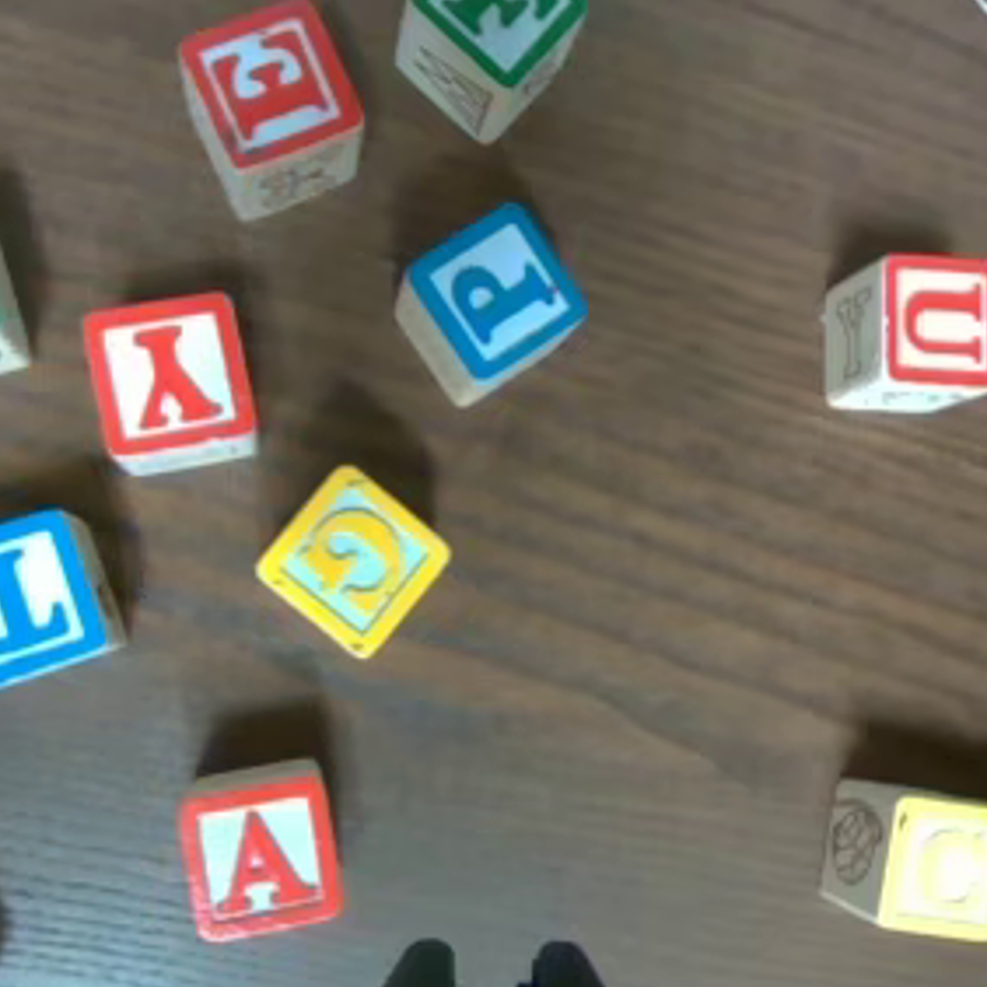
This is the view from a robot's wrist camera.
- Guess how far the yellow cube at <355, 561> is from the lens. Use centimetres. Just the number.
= 23.6
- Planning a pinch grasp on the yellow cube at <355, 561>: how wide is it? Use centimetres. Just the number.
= 3.0
